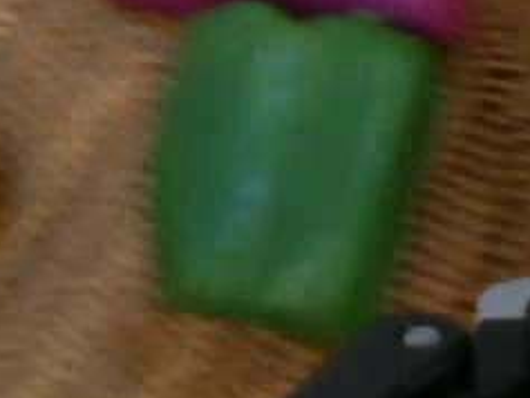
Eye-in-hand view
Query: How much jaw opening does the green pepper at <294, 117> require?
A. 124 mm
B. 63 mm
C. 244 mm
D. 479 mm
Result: B.
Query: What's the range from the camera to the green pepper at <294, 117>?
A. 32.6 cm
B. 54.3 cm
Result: A.
